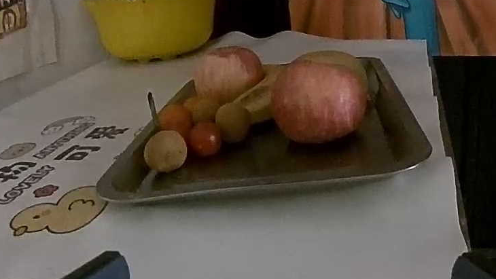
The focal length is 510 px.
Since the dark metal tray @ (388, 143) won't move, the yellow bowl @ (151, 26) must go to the right in the image to meet it.
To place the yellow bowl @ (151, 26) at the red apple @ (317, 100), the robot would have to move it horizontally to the right in the image.
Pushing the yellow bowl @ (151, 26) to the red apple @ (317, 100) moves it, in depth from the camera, closer
